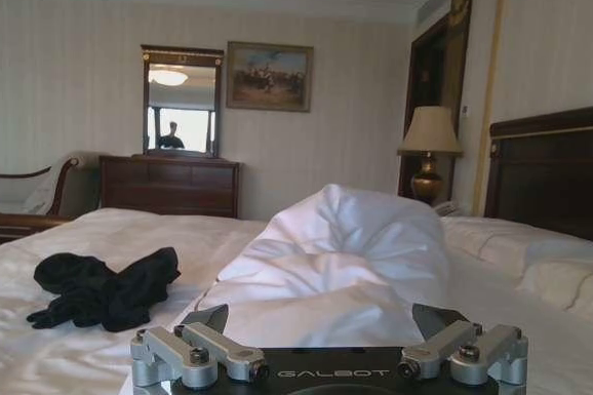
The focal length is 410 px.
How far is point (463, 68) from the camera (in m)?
2.774
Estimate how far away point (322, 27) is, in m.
3.797
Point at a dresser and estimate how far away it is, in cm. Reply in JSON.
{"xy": [169, 184], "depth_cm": 342.4}
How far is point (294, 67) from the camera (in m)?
3.822
